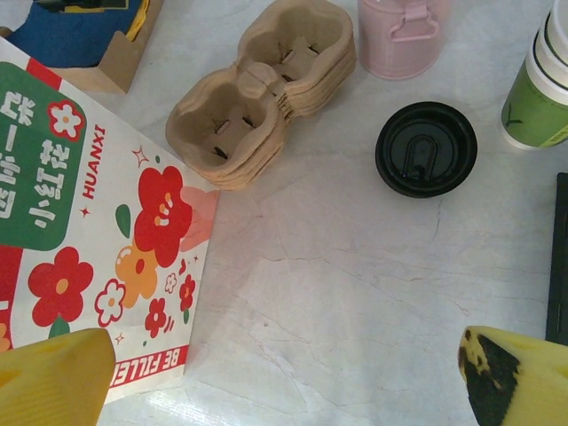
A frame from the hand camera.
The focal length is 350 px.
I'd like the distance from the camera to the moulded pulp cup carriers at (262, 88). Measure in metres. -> Around 0.339m.
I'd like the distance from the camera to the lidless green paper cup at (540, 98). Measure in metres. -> Around 0.272m.
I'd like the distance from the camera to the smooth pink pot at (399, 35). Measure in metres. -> Around 0.334m.
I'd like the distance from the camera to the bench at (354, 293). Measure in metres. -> Around 0.349m.
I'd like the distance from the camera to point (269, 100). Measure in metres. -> Around 0.343m.
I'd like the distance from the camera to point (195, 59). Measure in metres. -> Around 0.480m.
